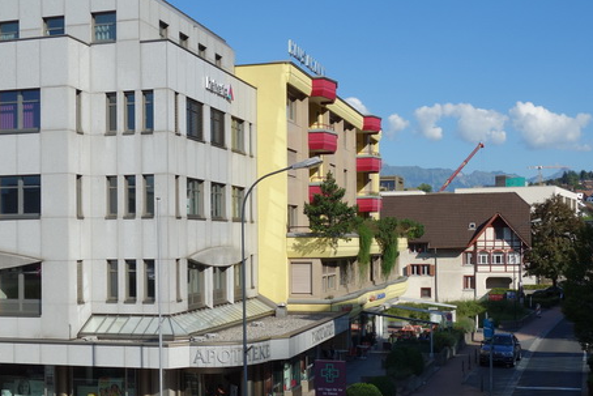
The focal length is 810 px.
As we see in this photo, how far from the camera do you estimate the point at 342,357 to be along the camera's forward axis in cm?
4656

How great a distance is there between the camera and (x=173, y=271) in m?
31.3

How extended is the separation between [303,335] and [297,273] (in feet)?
38.3

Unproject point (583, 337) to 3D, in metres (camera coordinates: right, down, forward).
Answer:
(11.94, 5.83, 33.69)

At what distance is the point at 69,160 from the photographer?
3049cm

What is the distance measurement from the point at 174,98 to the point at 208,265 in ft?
24.5

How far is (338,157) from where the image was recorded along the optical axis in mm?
54848

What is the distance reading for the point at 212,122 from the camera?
35.5m

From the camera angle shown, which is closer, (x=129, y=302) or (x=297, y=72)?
(x=129, y=302)

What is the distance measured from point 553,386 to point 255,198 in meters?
18.0

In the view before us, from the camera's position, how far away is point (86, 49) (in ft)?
105

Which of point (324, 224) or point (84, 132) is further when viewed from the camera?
point (324, 224)

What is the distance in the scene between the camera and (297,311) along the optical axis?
42.9 meters

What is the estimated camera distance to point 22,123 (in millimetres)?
31052

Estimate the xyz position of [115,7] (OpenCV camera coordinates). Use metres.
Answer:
(-7.33, -7.71, 32.72)

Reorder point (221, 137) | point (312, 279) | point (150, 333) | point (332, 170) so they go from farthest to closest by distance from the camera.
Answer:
point (332, 170) > point (312, 279) > point (221, 137) > point (150, 333)

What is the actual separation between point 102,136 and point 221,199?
674 cm

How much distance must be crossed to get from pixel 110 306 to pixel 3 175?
6542 mm

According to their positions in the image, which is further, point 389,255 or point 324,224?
point 389,255

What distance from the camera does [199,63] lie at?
1329 inches

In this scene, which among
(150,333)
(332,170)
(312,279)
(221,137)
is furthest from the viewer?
(332,170)

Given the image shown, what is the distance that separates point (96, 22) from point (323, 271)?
18.7 meters

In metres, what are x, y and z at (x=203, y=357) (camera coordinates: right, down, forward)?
(-3.35, 5.72, 28.63)
